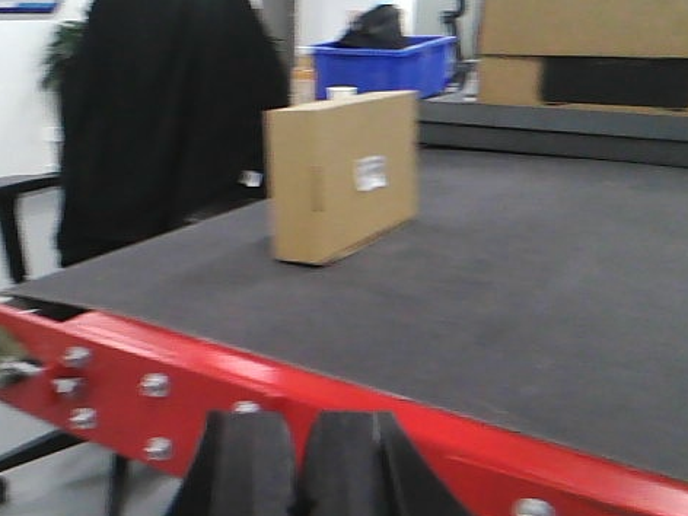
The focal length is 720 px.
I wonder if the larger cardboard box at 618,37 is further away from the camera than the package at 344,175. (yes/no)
Yes.
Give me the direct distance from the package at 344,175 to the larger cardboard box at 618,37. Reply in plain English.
Straight line: 835 mm.
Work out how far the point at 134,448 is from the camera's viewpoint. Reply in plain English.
Roughly 529 mm from the viewpoint.
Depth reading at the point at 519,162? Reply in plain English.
I'd say 1222 mm.
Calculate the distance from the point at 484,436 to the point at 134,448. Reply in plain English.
The distance is about 262 mm.
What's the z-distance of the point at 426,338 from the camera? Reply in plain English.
556 mm.
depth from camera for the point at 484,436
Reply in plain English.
Close to 425 mm.
